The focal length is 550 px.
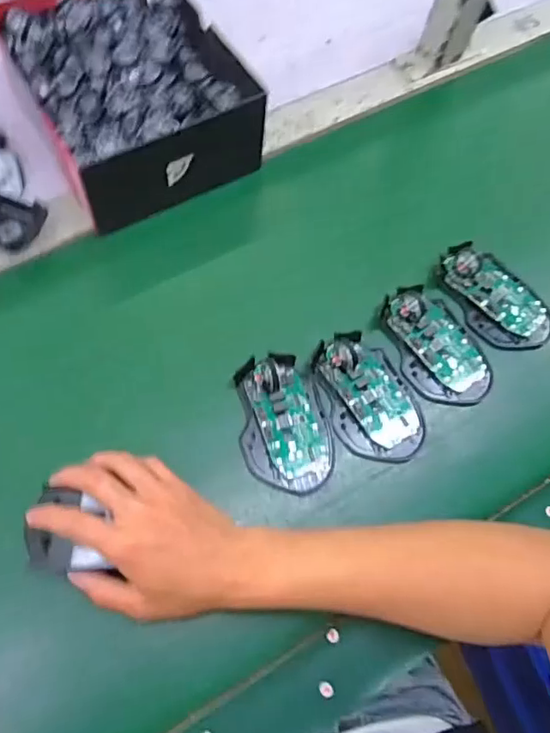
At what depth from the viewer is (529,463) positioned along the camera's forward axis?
1.542 feet

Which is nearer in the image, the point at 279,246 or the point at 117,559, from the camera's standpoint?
the point at 117,559

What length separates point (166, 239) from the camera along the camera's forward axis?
19.98 inches

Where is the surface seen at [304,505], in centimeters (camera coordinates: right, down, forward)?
(2.1, 10.9, 43.1)

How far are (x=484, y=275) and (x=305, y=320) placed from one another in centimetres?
17.2

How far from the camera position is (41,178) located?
0.547 m

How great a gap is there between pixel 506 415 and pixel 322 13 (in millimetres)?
531

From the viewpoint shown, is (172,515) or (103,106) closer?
(172,515)

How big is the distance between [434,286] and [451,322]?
0.040m

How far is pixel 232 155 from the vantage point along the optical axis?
528 mm

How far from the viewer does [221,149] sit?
515 mm

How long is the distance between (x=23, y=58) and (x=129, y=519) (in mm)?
436

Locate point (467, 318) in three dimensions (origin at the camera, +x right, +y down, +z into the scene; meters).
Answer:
(0.173, -0.043, 0.518)

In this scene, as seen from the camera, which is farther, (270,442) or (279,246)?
(279,246)

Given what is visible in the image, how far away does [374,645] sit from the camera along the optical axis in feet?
1.287

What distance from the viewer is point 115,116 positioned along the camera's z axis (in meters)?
0.536

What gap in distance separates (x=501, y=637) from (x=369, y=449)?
160mm

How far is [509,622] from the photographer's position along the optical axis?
333mm

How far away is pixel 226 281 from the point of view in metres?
0.505

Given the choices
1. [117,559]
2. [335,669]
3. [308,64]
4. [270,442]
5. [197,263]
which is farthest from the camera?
[308,64]

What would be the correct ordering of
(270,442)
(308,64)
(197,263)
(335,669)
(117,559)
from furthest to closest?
1. (308,64)
2. (197,263)
3. (270,442)
4. (335,669)
5. (117,559)

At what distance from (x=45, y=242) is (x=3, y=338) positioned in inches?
4.38

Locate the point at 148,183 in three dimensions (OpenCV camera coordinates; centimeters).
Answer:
(-11.7, -16.8, 49.5)
